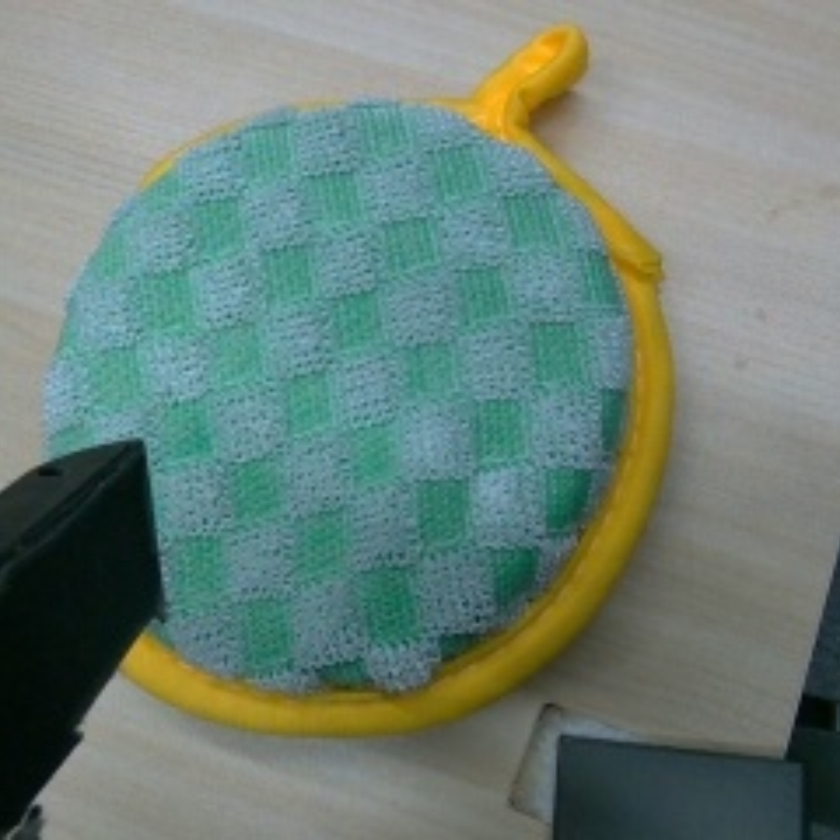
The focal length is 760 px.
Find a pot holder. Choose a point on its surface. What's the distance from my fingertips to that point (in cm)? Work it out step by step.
Where the fingertips would meet: pixel (517, 463), depth ≈ 11.2 cm
Pot holder: pixel (355, 421), depth ≈ 12.8 cm
Forward = object depth - fingertip depth = 12.8 - 11.2 = 1.6 cm
Right of the fingertips ≈ -2.6 cm
Down from the fingertips ≈ -0.6 cm
Distance = √(forward² + right² + down²) = √(1.6² + (-2.6)² + (-0.6)²) = 3.1 cm
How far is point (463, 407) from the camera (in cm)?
12.6
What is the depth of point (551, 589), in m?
0.134
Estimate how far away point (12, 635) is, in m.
0.063
